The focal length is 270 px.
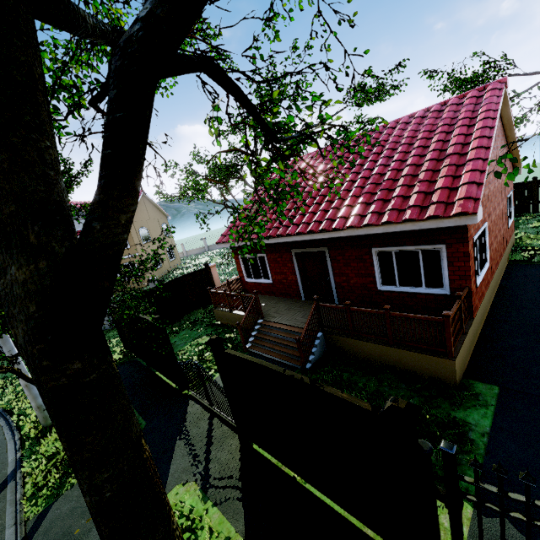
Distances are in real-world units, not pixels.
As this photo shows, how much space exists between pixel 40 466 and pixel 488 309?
13672mm

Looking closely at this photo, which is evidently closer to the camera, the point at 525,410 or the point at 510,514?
the point at 510,514

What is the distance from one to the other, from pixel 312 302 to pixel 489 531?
768 cm

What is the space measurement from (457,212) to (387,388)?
14.6ft

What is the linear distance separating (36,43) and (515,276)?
46.8 ft

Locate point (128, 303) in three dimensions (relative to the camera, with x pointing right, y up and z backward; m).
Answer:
(-2.23, -0.53, -4.26)

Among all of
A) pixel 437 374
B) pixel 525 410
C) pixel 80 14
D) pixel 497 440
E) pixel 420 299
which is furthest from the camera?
pixel 420 299

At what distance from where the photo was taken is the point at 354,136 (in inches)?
187

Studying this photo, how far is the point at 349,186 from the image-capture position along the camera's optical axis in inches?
380

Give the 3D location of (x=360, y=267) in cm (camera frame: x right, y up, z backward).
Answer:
(304, 7, -905)

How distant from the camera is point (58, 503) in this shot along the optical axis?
19.6 ft

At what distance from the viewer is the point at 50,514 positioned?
5793 mm

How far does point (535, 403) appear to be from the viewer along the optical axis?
5312 millimetres

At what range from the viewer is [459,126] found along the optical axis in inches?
322

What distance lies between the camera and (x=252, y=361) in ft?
15.8

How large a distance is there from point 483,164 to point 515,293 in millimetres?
5398

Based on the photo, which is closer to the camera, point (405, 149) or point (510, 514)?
point (510, 514)

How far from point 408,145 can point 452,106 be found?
2012 millimetres

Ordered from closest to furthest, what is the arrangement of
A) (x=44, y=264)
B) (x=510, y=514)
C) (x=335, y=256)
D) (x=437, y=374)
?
(x=44, y=264) → (x=510, y=514) → (x=437, y=374) → (x=335, y=256)

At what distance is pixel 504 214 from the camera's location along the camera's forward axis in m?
11.0

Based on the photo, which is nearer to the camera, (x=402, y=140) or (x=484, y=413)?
(x=484, y=413)

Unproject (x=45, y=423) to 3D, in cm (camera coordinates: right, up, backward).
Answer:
(-712, -489, -858)

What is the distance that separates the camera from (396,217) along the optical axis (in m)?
7.23
